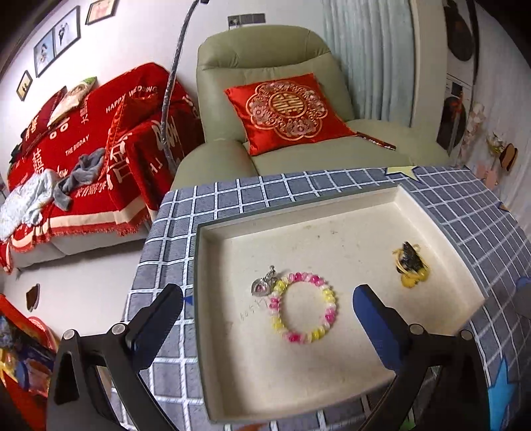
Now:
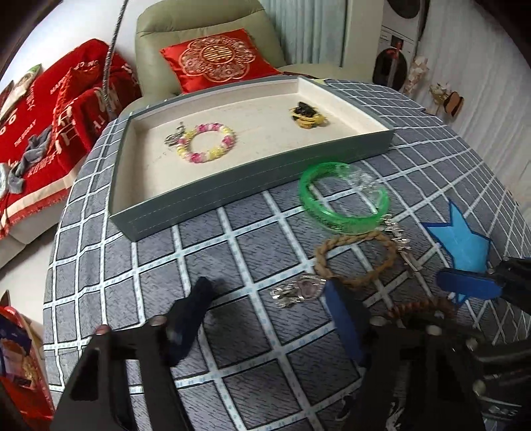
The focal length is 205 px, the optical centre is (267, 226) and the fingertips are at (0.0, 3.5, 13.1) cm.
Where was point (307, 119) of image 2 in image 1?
[412, 276]
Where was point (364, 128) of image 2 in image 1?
[462, 286]
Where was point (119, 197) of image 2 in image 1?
[209, 383]
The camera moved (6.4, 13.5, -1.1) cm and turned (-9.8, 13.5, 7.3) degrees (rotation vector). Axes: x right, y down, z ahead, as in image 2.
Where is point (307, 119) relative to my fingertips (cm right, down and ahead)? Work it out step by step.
In image 1: (412, 276)
Lens distortion: too large to triangulate
Depth ≈ 22.3 cm
Right of the camera ≈ 4.8 cm
Down from the camera ≈ -13.2 cm
From the fingertips = (right, down, depth) - fingertips = (4.8, -13.2, 22.3) - (0.0, 3.5, 13.1) = (4.8, -16.7, 9.2) cm
If I closed now, would that point be between the fingertips? no
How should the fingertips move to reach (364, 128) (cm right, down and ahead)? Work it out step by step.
In image 1: (462, 286)
Lens distortion: too large to triangulate
Depth ≈ 22.7 cm
Right of the camera ≈ 12.7 cm
Down from the camera ≈ -12.9 cm
From the fingertips = (right, down, depth) - fingertips = (12.7, -12.9, 22.7) - (0.0, 3.5, 13.1) = (12.7, -16.4, 9.6) cm
If I closed now, would that point be between the fingertips? no
